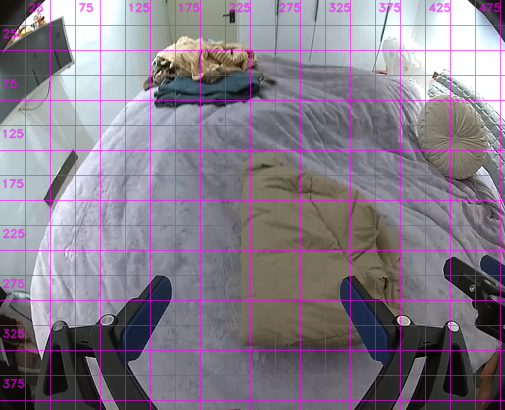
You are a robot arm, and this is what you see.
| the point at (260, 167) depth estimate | 39.7cm |
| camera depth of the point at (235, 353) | 27.6cm |
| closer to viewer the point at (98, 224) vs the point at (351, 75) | the point at (98, 224) |
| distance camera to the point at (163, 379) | 23.3cm |
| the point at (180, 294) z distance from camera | 33.6cm |
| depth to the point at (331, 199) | 32.9cm |
